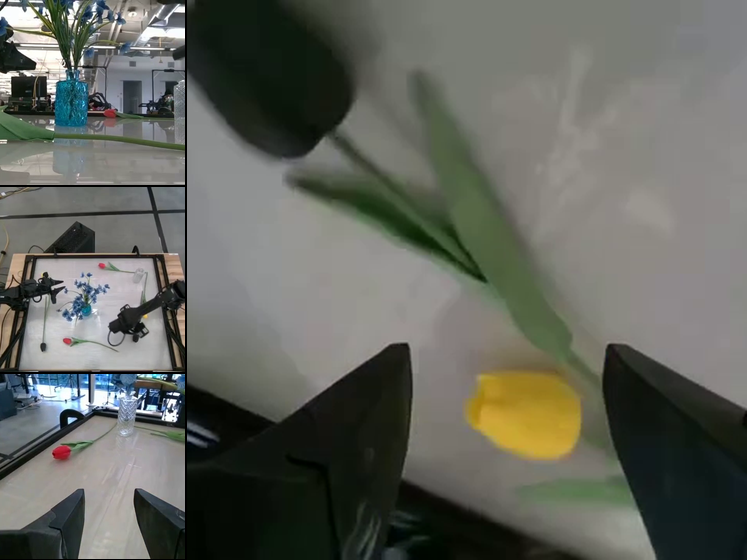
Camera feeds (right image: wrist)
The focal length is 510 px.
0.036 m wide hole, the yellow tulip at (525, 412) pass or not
No

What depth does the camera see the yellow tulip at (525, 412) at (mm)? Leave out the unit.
209

